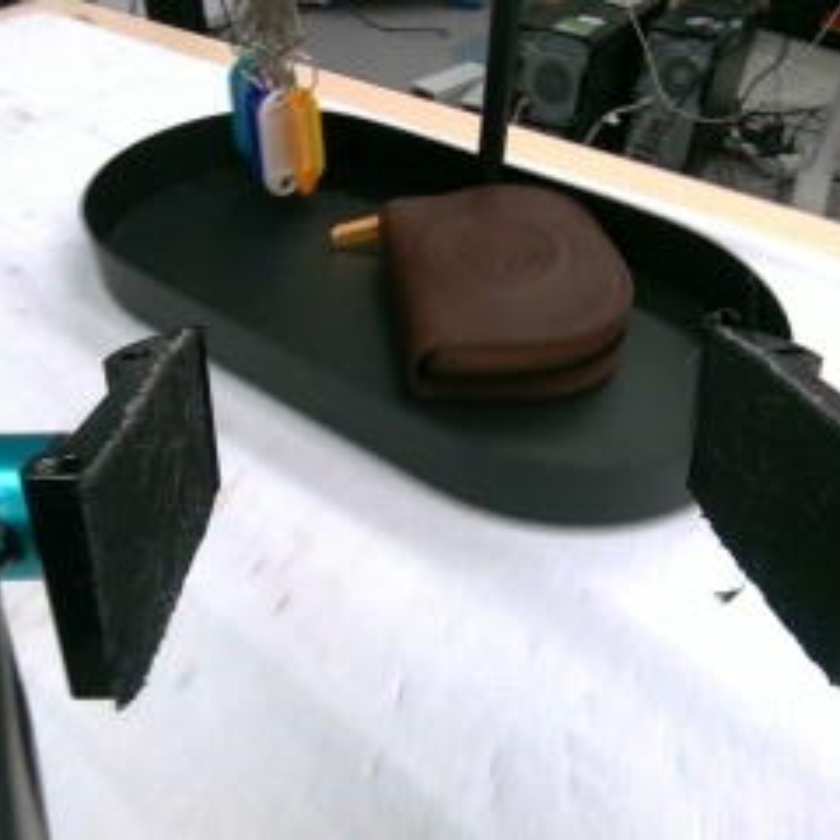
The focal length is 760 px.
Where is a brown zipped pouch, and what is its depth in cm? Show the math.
Position in the image: (505, 292)
Edge pixels: (398, 311), (626, 273)
Span in pixels = sqrt((626 - 398)^2 + (311 - 273)^2) = 231 px
Actual span ≈ 8.3 cm
Distance from the camera = focal length * actual span / span in pixels = 760 * 8.3 / 231 = 27.3 cm
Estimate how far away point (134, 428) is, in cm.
8.3
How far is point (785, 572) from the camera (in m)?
0.088
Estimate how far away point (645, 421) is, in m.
0.263
